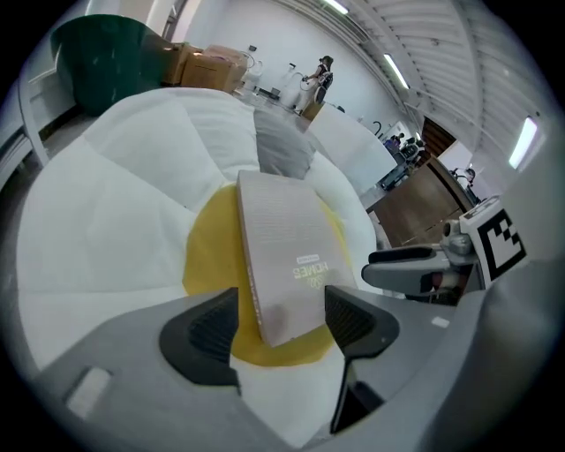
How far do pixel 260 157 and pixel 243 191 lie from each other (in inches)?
8.63

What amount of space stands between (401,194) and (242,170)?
105.9 cm

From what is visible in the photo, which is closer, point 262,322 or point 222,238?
point 262,322

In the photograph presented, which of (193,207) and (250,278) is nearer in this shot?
(250,278)

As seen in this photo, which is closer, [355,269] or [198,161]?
[198,161]

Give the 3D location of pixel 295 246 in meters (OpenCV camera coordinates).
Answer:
(0.021, 0.031, 0.189)

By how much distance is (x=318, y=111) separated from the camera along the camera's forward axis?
2.596 m

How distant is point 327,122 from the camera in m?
1.662

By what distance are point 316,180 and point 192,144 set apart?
0.361m

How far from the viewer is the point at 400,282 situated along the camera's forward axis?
10.2 centimetres

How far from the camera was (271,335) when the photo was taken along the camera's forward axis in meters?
0.120

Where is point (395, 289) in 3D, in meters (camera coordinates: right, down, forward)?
(0.119, 0.066, 0.105)

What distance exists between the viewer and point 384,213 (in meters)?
0.852

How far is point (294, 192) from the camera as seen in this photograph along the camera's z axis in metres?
0.258

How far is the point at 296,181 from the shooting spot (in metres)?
0.284

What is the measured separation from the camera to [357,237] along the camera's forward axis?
1.086 ft

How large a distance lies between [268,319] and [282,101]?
156.52 inches

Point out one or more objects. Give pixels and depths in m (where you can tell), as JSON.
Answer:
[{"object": "pale beige book", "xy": [283, 247], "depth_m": 0.180}, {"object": "round white cushioned seat", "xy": [116, 204]}]
